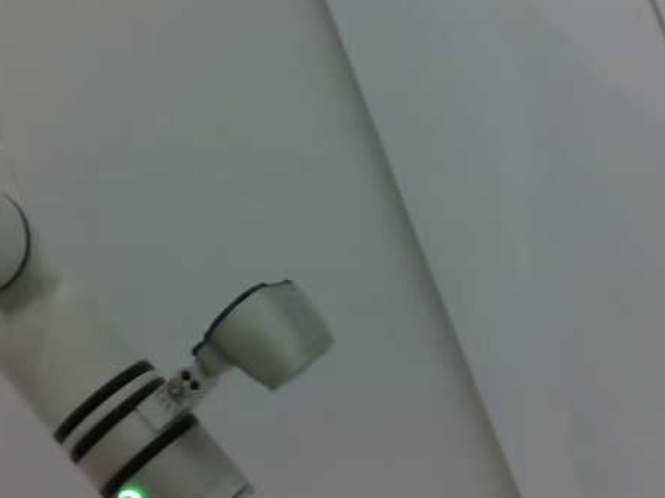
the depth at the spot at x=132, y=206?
About 95.3 cm.

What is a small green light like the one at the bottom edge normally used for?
Showing a device's status

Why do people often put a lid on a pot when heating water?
A lid keeps the heat in, so the water boils sooner.

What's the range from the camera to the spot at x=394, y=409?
About 100.6 cm.

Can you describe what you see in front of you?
I see a white, tube-shaped piece of equipment at the lower left, with a pale rounded part attached to its side by a small bracket. Behind it are plain, pale grey surfaces divided by a slanted line, and a green light glows near the bottom edge.

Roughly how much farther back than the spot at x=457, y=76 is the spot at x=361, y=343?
About 15.1 cm.

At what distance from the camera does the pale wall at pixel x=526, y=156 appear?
About 79.4 cm.

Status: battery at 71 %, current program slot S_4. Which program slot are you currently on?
I'm currently on program slot S_4.

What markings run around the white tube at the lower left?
It has several dark bands wrapped around it.

